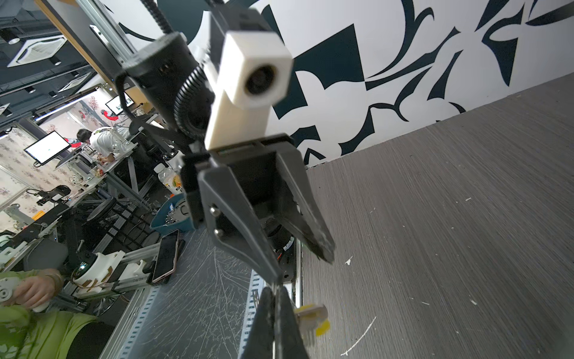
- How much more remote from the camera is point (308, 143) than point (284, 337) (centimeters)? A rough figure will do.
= 63
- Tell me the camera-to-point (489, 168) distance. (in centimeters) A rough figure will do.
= 39
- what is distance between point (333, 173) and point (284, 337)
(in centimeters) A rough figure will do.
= 56
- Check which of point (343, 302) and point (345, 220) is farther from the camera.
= point (345, 220)
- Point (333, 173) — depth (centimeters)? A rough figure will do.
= 60
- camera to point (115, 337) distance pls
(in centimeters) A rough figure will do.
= 56
